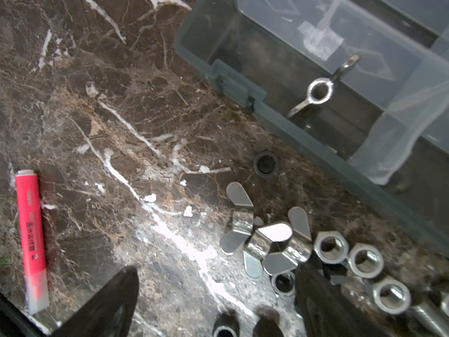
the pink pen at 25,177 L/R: Left.
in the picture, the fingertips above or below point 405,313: Above.
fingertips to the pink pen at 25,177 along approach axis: 4.1 inches.
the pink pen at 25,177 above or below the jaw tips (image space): Above.
